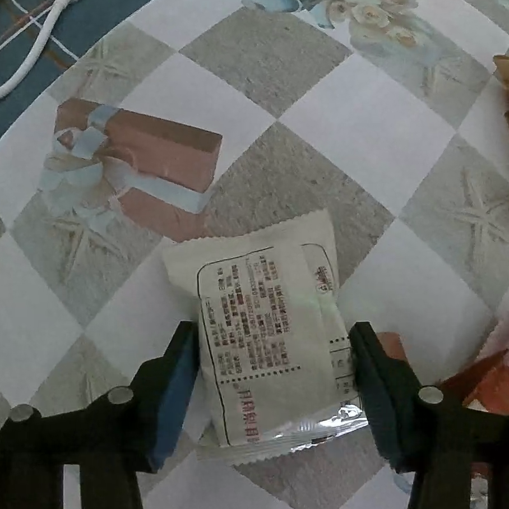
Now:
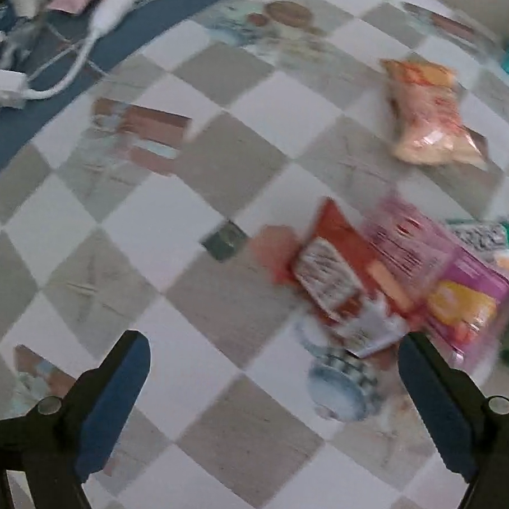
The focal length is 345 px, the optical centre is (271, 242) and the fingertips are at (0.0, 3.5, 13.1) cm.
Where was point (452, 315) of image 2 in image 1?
out of view
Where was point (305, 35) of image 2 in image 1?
[381, 1]
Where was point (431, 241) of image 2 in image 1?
out of view
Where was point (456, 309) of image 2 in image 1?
out of view
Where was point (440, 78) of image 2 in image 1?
out of view
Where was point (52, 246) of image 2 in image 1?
[22, 357]
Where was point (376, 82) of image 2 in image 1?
[488, 84]
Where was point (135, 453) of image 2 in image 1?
out of view
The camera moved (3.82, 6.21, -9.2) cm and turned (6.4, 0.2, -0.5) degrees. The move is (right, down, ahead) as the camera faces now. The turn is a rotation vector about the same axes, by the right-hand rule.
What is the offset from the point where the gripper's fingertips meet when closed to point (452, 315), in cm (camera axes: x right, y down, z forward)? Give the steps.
Same point in image 1: out of view, so can't triangulate
Depth ≈ 15.6 cm
Right of the camera ≈ 9.2 cm
Down from the camera ≈ 3.7 cm
Offset = (right, down, depth) - fingertips = (9.2, 3.7, 15.6) - (0.0, 3.5, 13.1) = (9.2, 0.2, 2.5) cm
Is that point where the fingertips would close? no
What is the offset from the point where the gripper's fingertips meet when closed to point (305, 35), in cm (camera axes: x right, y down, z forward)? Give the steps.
Same point in image 1: (381, 1)
Lens distortion: too large to triangulate
Depth ≈ 27.5 cm
Right of the camera ≈ 3.1 cm
Down from the camera ≈ -19.1 cm
Offset = (right, down, depth) - fingertips = (3.1, -19.1, 27.5) - (0.0, 3.5, 13.1) = (3.1, -22.6, 14.4) cm
Is that point where the fingertips would close? no
